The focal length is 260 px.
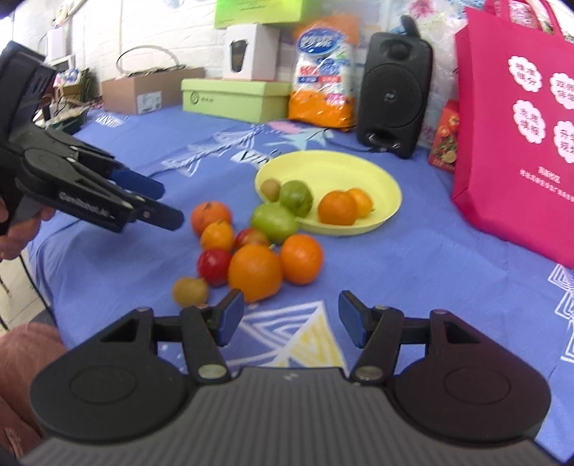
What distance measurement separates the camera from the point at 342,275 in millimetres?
227

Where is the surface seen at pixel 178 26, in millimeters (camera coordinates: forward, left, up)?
(676, 393, 721)

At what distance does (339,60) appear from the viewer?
0.47m

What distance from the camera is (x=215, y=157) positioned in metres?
0.39

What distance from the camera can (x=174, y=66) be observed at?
77.0 cm

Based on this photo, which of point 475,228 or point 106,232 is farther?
point 475,228

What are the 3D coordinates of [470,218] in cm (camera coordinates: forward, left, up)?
(29.6, -24.1, 1.6)

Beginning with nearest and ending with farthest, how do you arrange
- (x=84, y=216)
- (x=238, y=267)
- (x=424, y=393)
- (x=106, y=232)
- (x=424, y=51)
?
(x=424, y=393)
(x=84, y=216)
(x=238, y=267)
(x=106, y=232)
(x=424, y=51)

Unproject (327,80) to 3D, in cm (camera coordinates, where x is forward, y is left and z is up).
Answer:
(48.7, -8.0, 31.1)

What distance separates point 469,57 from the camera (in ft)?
0.93

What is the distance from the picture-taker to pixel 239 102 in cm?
53.0

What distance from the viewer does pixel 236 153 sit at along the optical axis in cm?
40.3

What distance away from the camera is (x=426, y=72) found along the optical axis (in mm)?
345

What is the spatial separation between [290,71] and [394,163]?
0.38 meters

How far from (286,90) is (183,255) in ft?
1.53

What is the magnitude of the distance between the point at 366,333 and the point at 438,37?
588 millimetres

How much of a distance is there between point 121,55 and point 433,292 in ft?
4.89

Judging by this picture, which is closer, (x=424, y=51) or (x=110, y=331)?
(x=110, y=331)

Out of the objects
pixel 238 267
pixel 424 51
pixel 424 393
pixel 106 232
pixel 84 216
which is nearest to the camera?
pixel 424 393

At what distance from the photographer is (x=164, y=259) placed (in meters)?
0.22

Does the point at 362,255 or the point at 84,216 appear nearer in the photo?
the point at 84,216

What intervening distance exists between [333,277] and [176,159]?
0.31 meters

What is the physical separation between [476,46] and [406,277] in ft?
1.28
